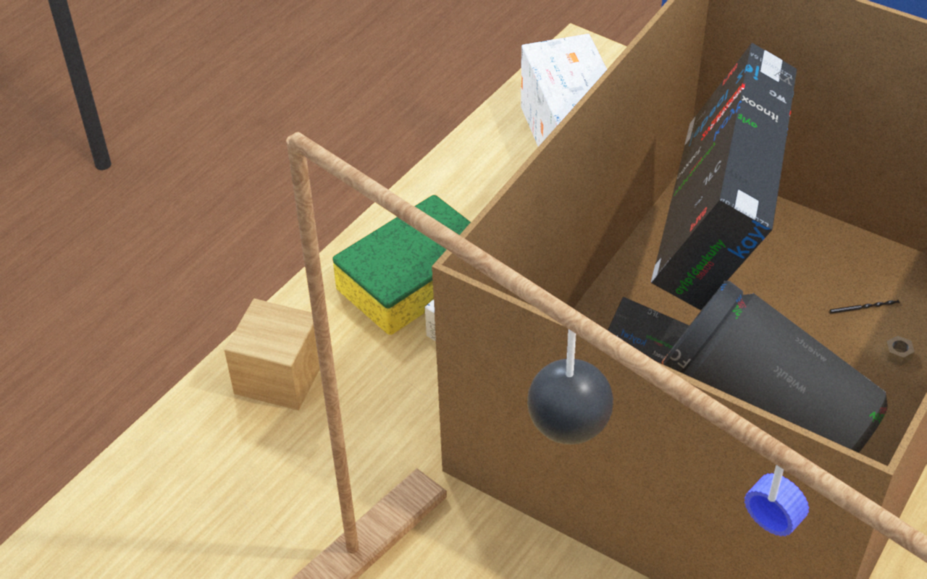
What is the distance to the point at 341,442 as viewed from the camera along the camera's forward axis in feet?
2.91

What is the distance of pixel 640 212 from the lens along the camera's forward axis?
1.20 m

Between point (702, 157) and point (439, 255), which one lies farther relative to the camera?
point (439, 255)

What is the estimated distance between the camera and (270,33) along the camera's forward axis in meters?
2.69

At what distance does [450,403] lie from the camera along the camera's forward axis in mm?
973

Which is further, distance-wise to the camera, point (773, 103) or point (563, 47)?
point (563, 47)

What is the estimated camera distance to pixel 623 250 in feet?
3.90

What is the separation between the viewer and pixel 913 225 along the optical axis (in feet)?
3.83

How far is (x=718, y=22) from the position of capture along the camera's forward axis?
1.14 metres

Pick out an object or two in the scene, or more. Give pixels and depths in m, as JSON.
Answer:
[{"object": "cap", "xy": [779, 509], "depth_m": 0.612}]

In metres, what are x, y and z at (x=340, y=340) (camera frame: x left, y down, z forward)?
(0.098, 0.041, 1.130)

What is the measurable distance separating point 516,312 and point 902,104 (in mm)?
417

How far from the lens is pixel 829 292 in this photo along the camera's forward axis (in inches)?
45.33

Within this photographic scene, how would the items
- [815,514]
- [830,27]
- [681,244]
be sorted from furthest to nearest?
[830,27] → [681,244] → [815,514]

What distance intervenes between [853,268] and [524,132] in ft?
1.05

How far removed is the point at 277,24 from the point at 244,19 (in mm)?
67

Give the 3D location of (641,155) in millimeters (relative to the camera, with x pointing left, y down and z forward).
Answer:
(-144, -108, 1141)

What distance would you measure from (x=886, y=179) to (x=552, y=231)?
308 mm
